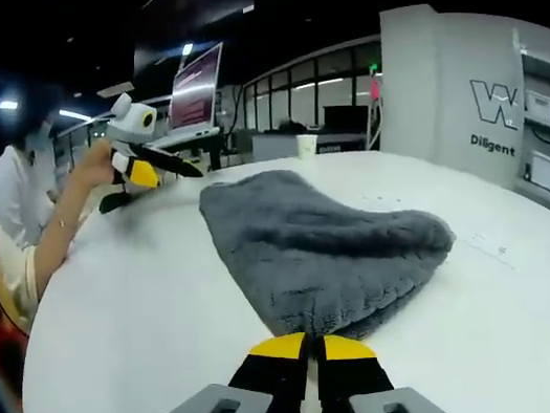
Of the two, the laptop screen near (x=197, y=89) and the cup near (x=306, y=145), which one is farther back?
the cup
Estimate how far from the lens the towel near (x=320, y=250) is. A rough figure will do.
7 inches
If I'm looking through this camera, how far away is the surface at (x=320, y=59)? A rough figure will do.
143 inches
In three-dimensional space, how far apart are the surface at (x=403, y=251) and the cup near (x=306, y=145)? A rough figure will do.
24 inches
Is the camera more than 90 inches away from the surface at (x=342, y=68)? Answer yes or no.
yes
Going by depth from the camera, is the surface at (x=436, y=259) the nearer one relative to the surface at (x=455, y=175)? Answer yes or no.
yes
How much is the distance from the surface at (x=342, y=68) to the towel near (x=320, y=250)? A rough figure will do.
164 inches
